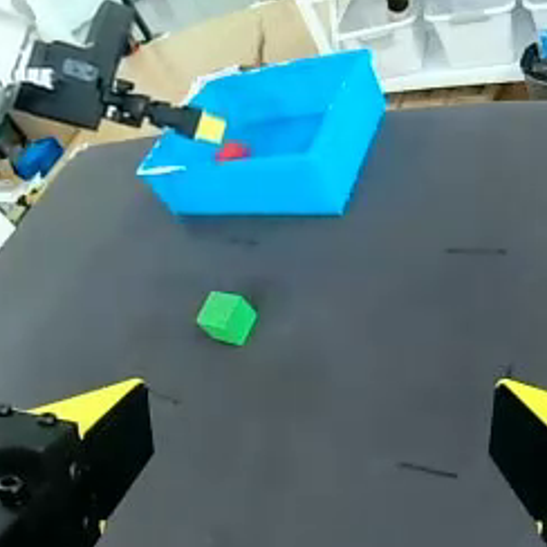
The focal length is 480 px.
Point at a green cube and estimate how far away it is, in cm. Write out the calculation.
Position in the image: (225, 317)
Endpoints: (203, 305), (253, 330)
Span in the image = sqrt((253 - 203)^2 + (330 - 305)^2) = 56 px
Physical span: about 4.4 cm
Distance from the camera = focal length * physical span / span in the image = 480 * 4.4 / 56 = 37.7 cm
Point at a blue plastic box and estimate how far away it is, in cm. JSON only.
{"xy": [306, 115], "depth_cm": 54.3}
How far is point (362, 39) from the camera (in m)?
1.564
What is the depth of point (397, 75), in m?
1.647
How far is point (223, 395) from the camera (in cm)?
33.2
